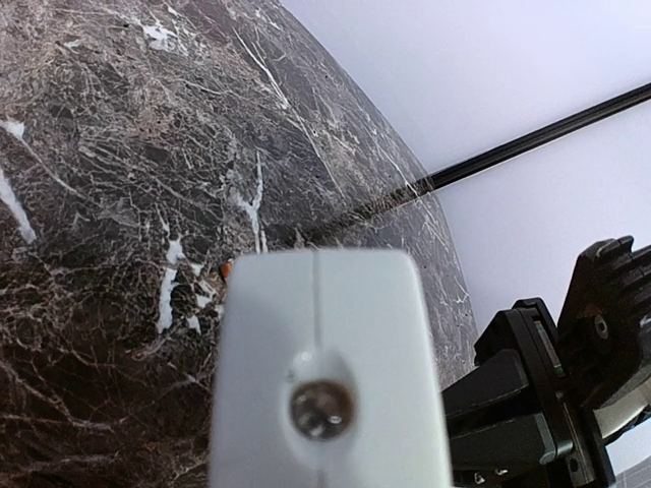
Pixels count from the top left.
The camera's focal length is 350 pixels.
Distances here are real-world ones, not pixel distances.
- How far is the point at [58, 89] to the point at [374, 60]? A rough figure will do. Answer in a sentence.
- From the point at [58, 89] to the point at [374, 60] it is 20 inches.
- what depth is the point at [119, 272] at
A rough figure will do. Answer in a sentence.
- Seen from the camera, the point at [119, 272] lies at a depth of 4 inches.
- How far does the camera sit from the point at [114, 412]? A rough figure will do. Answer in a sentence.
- Along the camera's viewing axis, the point at [114, 412] is 3 inches out.
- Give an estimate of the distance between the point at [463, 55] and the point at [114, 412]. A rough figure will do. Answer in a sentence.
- A string stretched from the point at [463, 55] to the point at [114, 412] would measure 26 inches.
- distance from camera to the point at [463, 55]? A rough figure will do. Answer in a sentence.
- The camera is separated from the point at [463, 55] by 20 inches.
